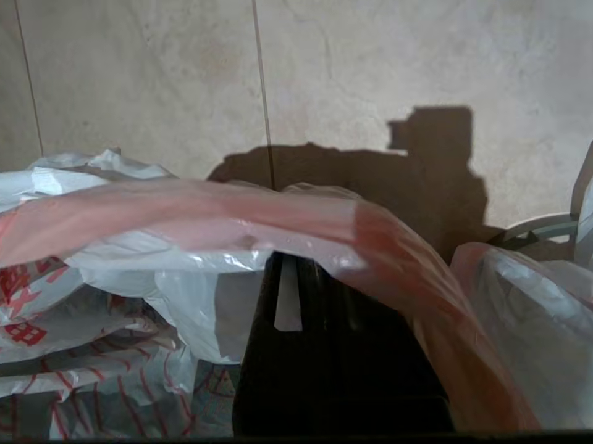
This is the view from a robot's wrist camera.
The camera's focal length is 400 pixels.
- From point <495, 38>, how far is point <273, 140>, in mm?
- about 210 mm
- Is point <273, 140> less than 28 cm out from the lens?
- nope
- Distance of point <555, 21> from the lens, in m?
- about 0.315 m
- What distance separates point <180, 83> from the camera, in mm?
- about 416 mm
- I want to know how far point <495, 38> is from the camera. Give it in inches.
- about 12.9 in
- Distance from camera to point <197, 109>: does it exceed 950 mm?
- nope
